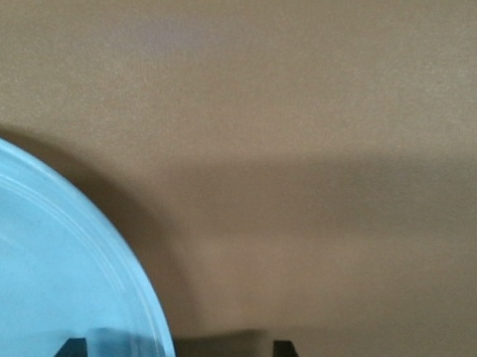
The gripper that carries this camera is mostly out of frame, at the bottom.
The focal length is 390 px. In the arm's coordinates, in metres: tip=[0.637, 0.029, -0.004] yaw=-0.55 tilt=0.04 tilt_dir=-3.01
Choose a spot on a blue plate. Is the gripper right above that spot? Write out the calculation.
Blue plate: pixel (6, 266)
Spot straight below the gripper: (183, 355)
Gap right in the picture: about -0.068 m
Gap up in the picture: about 0.040 m
Picture right, in the arm's axes = (cos(yaw), sin(yaw)) = (cos(-0.55), sin(-0.55)) = (0.853, -0.523)
Picture up, in the arm's axes = (-sin(yaw), cos(yaw)) = (0.523, 0.853)
Move = gap right * picture right + gap up * picture up = -0.068 * (0.853, -0.523) + 0.040 * (0.523, 0.853) = (-0.037, 0.070) m
New position = tip + move = (0.637, 0.029) + (-0.037, 0.070) = (0.600, 0.099) m
Distance to move = sqrt((-0.037)^2 + 0.070^2) = 0.079 m
Lined up (within 0.02 m)? 0.079 >= 0.02, so no
